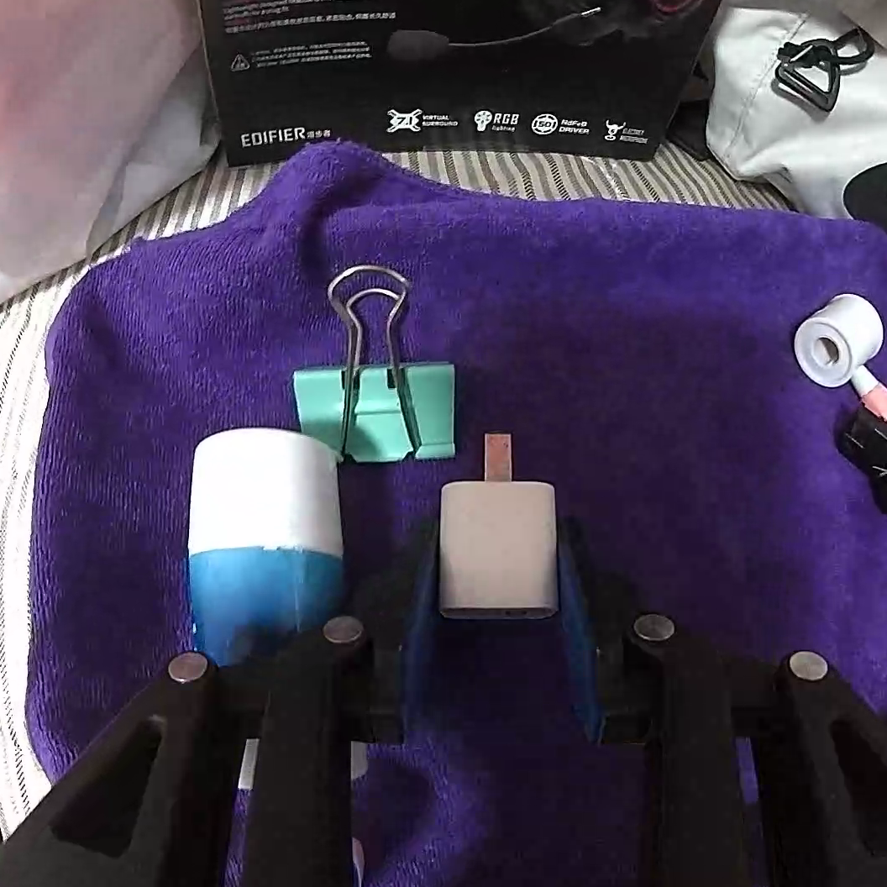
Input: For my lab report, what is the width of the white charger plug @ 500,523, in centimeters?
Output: I'd say 2.5 cm.
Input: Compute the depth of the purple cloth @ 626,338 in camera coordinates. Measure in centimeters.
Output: 17.0 cm.
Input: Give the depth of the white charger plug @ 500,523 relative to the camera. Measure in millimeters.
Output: Around 108 mm.
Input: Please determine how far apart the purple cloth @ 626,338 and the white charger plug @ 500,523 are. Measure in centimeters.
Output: Looks like 8.9 cm.
